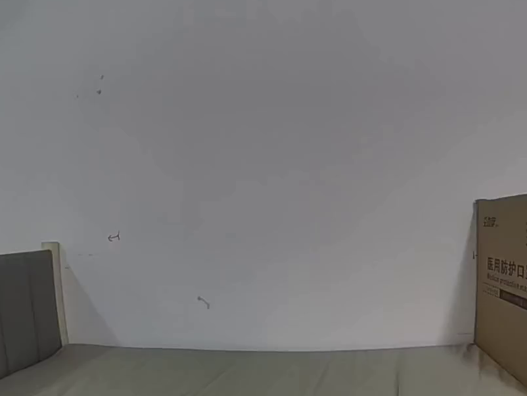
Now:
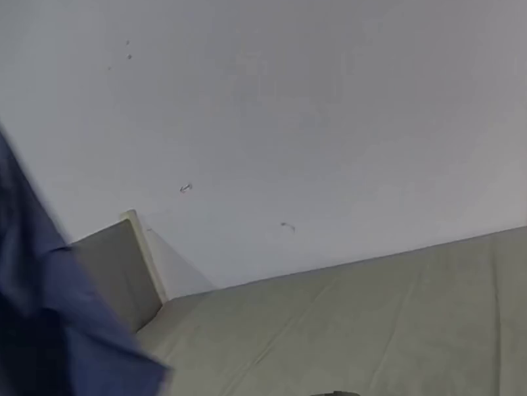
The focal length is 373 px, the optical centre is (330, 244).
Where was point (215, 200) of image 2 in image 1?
[139, 258]
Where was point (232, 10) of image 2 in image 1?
[208, 79]
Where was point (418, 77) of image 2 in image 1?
[360, 188]
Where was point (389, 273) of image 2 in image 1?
[293, 369]
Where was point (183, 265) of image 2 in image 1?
[92, 313]
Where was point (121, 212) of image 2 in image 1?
[45, 241]
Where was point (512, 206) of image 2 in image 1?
[425, 324]
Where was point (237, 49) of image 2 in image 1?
[201, 118]
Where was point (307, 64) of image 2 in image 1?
[260, 151]
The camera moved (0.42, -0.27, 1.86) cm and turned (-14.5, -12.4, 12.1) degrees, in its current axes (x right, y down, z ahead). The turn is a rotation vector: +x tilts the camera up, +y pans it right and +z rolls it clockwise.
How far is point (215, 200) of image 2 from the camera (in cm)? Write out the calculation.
Match in image 1: (139, 258)
Lens distortion: too large to triangulate
Depth by eye ≈ 126.9 cm
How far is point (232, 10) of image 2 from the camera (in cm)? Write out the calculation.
Match in image 1: (208, 79)
Lens distortion: too large to triangulate
Depth by eye ≈ 105.6 cm
